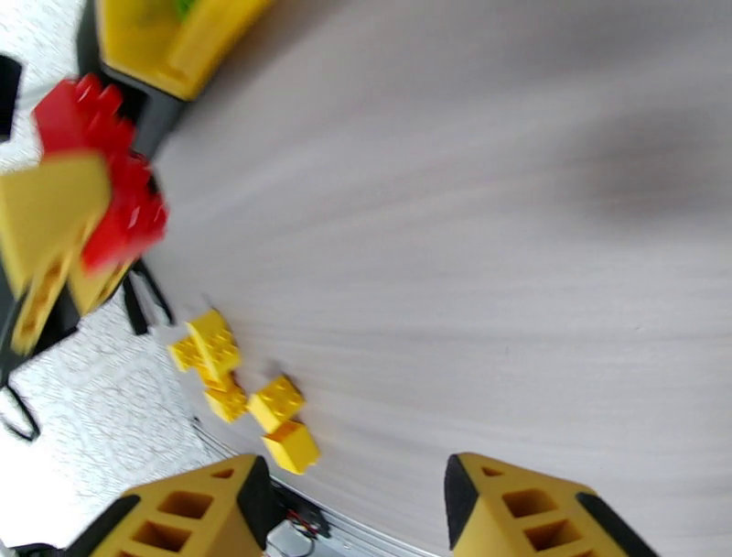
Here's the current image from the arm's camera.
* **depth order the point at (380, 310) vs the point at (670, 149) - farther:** The point at (380, 310).
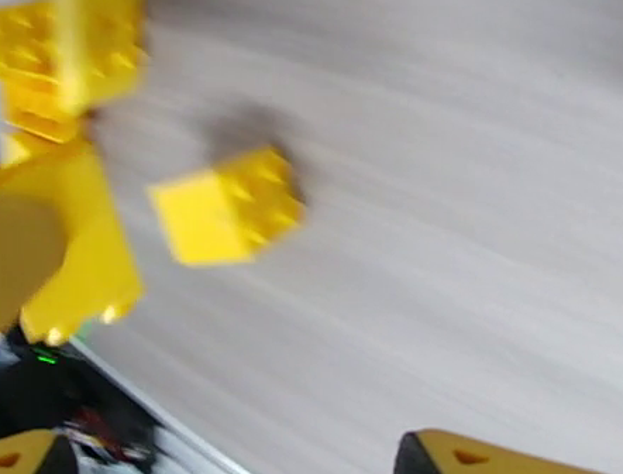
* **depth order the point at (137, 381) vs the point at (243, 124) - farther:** The point at (137, 381).
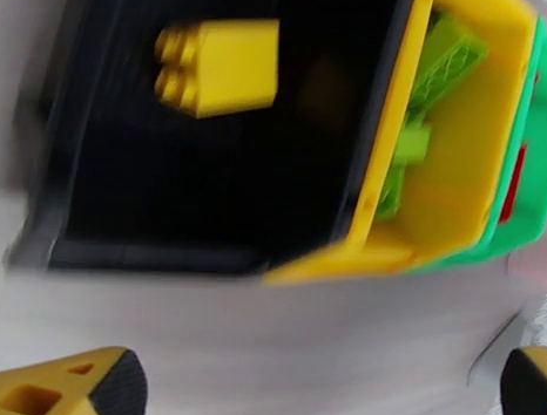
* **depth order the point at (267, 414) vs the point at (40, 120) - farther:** The point at (267, 414).
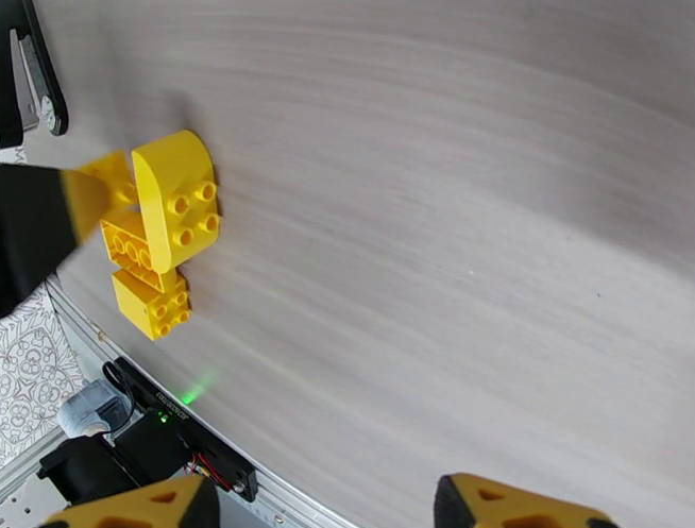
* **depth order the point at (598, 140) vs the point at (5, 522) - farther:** The point at (5, 522).
